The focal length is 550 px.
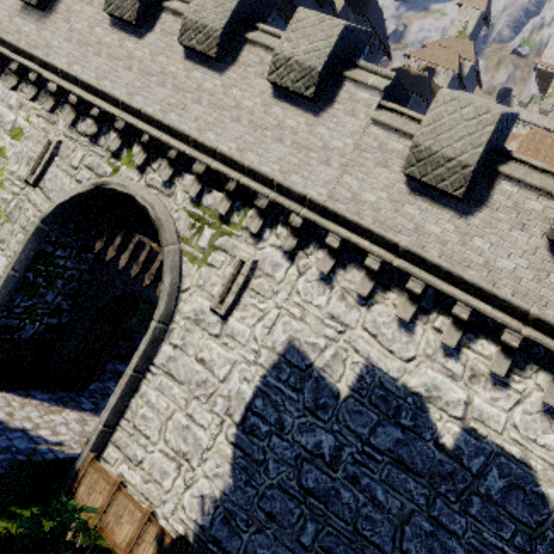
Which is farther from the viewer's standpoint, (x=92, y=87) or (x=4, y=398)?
(x=4, y=398)

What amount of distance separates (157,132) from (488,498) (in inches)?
427

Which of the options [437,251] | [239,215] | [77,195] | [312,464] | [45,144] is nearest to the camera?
[437,251]

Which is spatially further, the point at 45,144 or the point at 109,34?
the point at 45,144

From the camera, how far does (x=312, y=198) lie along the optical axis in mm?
11436

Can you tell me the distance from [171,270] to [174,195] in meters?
1.92

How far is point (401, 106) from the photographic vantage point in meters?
11.9

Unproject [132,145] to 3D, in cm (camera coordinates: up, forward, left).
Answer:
(352, 1479, 374)

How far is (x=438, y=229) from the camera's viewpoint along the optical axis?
400 inches

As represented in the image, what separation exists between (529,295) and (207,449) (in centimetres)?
743

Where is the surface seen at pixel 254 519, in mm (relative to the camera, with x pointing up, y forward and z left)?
(-4686, 11884, 324)

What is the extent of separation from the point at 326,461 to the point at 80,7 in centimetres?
1385

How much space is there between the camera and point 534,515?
9.38m

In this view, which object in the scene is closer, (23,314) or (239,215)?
(239,215)

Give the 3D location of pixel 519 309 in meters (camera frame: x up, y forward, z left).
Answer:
(-0.58, 9.30, -4.28)

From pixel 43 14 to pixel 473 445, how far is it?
1646 centimetres

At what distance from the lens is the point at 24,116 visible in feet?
55.7

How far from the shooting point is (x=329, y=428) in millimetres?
11326

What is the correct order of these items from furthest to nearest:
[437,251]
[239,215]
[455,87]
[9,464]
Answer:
[455,87] > [9,464] > [239,215] > [437,251]

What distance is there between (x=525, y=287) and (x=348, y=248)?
12.3 feet

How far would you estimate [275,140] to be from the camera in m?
12.1

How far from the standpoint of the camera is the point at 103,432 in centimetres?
1370

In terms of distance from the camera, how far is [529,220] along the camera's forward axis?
9347 mm
